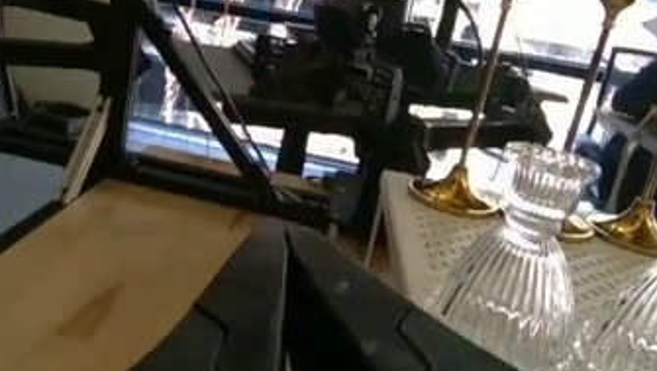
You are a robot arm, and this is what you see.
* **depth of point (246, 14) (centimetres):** 363.1
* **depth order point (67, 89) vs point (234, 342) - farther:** point (67, 89)
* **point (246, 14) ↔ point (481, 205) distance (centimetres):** 334.1
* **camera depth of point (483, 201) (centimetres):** 51.7
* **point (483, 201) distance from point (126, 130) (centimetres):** 48.8
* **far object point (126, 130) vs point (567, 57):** point (567, 57)
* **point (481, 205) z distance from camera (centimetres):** 50.4
